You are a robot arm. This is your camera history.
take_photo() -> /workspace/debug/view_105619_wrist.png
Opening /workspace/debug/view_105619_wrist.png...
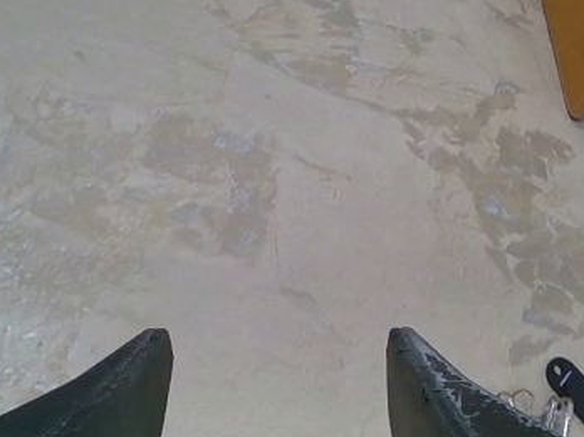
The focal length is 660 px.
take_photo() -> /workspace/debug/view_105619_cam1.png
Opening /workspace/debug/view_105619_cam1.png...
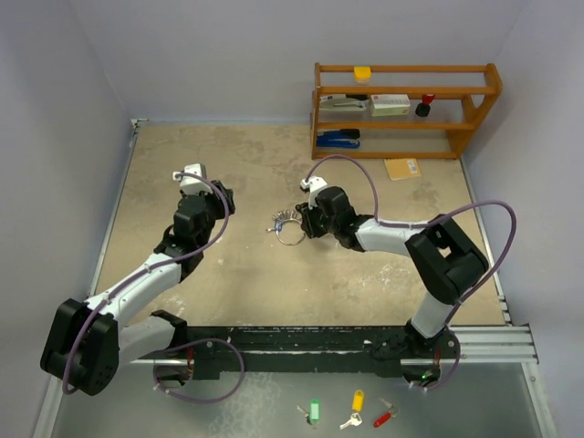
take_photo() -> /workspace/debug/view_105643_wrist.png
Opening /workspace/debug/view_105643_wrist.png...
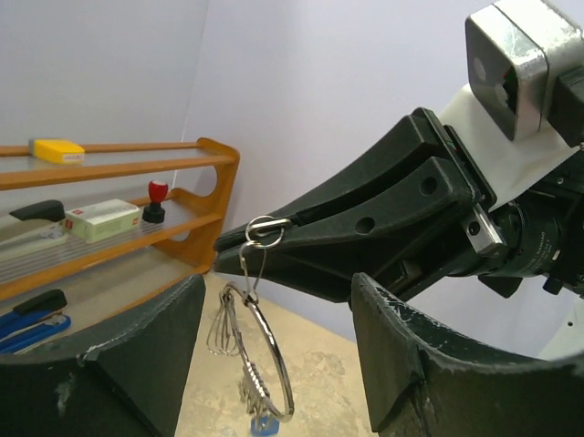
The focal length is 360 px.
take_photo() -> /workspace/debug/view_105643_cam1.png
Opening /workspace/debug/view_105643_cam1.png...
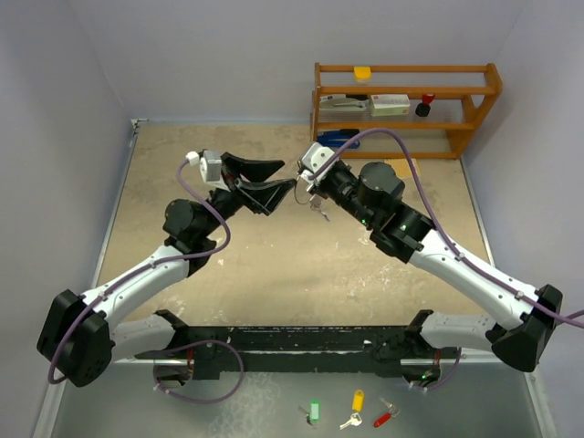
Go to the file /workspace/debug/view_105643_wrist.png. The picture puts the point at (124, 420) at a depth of 0.078 m.
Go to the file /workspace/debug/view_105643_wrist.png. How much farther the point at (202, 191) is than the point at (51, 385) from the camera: 0.810 m.
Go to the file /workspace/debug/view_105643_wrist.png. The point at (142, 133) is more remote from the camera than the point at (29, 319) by 0.245 m.
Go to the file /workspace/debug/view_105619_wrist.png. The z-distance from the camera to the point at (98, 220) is 0.321 m.
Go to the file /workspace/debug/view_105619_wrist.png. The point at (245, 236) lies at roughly 0.339 m from the camera.
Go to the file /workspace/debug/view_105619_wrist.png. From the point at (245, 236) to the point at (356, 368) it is 0.088 m.
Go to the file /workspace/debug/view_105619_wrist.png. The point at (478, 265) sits 0.372 m from the camera.
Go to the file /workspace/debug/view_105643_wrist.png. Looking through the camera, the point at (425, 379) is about 0.067 m away.
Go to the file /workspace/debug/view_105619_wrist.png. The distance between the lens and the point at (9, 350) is 0.282 m.
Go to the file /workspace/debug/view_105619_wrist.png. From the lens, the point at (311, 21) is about 0.426 m away.
